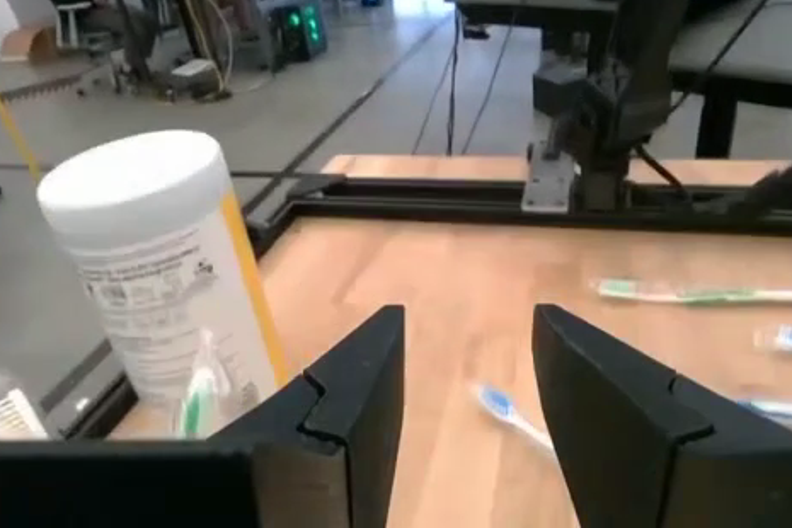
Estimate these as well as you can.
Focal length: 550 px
Which side should I shove the white cap located at (135, 188) from, left or right, so it slides out of the frame across the closer side edge?
right
If the gripper moved sideways into the white cap located at (135, 188), which side of the gripper, right or left, would lead into the contact, as the camera sees it?
left
